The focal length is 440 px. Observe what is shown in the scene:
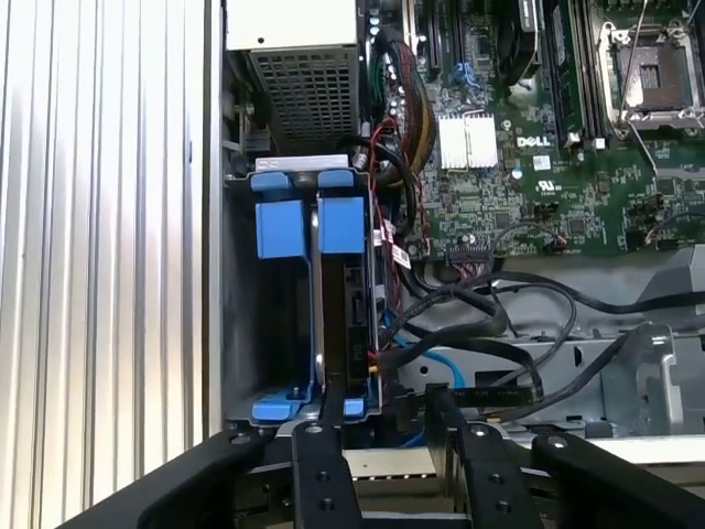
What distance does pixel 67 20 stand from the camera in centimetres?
39.2

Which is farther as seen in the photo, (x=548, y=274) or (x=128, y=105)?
(x=128, y=105)

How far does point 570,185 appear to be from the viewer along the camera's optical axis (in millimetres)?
347

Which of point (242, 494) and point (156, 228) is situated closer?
point (242, 494)

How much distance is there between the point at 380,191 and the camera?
30.5 centimetres

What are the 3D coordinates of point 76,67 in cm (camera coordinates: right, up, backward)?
(-24.6, 18.1, -38.5)

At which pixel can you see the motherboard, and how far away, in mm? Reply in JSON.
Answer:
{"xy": [529, 144], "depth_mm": 351}

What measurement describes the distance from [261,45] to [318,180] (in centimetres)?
7.0

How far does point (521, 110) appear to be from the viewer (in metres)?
0.35

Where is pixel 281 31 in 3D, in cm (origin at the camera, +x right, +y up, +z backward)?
(-3.3, 11.4, -20.6)

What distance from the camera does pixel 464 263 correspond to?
1.101 ft

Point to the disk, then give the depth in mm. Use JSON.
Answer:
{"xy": [344, 236], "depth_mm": 204}

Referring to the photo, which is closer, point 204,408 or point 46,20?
point 204,408

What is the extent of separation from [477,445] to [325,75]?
0.646ft

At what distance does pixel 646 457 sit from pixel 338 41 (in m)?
0.23

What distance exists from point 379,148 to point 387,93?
0.336 ft

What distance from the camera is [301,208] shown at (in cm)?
20.7

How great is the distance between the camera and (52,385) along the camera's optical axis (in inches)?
13.60

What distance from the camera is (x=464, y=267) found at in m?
0.34

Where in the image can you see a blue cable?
(457,373)
